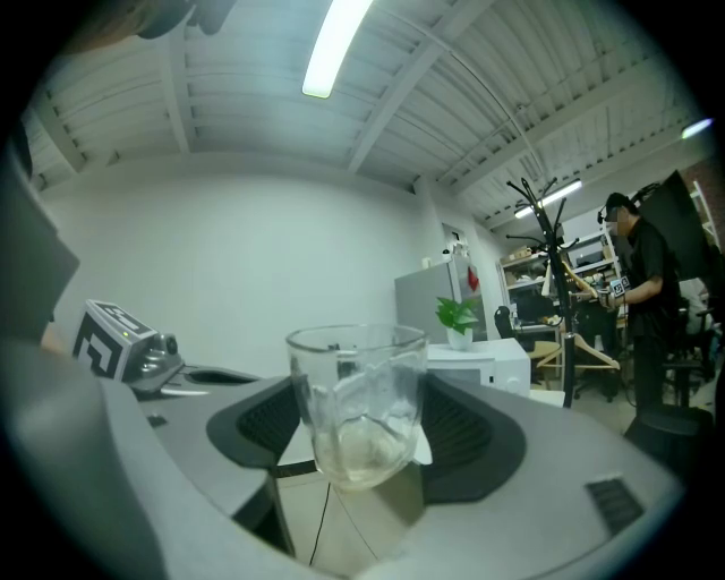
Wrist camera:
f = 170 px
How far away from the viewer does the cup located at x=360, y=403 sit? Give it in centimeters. ~5.8 centimeters
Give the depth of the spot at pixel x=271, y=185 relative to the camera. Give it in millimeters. ~1214 millimeters
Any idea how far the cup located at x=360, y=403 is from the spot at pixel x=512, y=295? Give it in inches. ~140.6 inches
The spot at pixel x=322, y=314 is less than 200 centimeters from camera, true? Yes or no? Yes
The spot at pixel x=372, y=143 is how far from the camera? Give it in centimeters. ~126.7 centimeters
